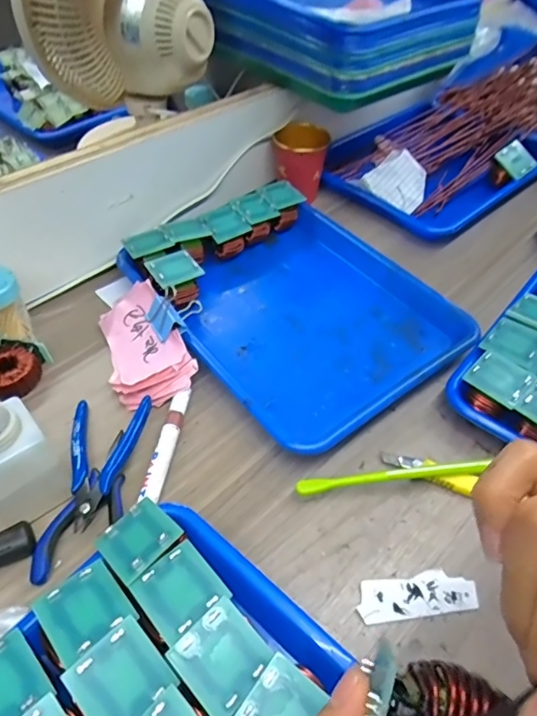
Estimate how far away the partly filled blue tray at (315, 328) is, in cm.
50.7
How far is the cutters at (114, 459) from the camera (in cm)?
39.4
